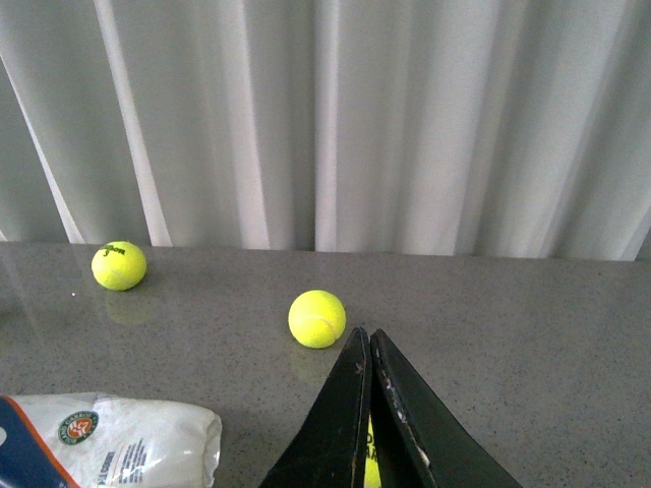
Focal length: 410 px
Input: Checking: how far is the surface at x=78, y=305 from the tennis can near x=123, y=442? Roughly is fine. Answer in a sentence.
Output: The segment joining the surface at x=78, y=305 and the tennis can near x=123, y=442 has a length of 32 cm.
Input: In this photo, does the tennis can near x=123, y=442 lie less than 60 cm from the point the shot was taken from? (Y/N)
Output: Y
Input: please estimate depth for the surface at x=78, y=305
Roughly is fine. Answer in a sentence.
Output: The z-distance from the camera to the surface at x=78, y=305 is 55 cm.
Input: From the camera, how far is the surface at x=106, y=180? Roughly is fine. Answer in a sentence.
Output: The distance between the lens and the surface at x=106, y=180 is 65 cm.
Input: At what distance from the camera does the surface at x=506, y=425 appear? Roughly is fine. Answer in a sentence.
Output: The image puts the surface at x=506, y=425 at a depth of 40 cm.
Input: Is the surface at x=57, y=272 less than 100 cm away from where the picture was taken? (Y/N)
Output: Y
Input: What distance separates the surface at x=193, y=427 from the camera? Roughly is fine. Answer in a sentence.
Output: The surface at x=193, y=427 has a depth from the camera of 32 cm.
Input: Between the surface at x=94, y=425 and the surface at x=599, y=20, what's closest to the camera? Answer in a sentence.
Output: Of the surface at x=599, y=20 and the surface at x=94, y=425, the one nearer the lens is the surface at x=94, y=425.
